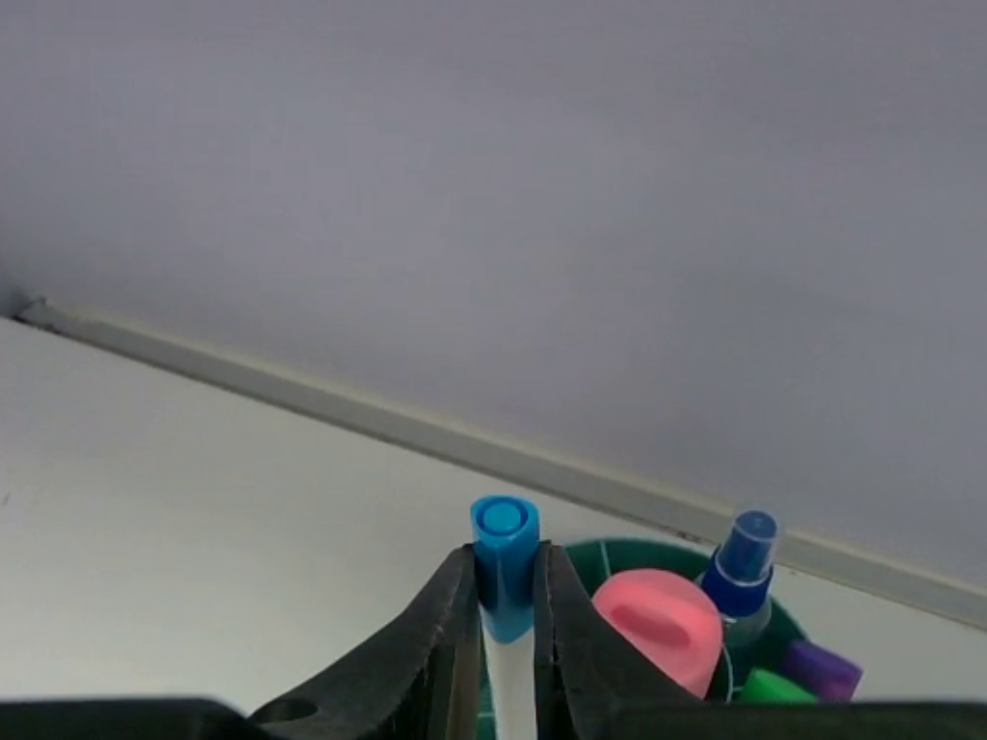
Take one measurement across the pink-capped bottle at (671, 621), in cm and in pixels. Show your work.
Actual span ~ 3.9 cm
Edge pixels: (617, 572), (716, 661)
Apparent span = sqrt((716 - 617)**2 + (661 - 572)**2) = 133 px
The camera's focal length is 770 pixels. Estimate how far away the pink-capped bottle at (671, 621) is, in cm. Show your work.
Distance from the camera = focal length * actual span / apparent span = 770 * 3.9 / 133 = 22.6 cm
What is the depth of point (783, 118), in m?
0.305
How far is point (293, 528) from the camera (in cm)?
44.7
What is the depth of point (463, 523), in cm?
45.0
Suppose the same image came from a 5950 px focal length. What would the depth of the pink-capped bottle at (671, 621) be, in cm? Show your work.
Distance from the camera = focal length * actual span / apparent span = 5950 * 3.9 / 133 = 174.5 cm
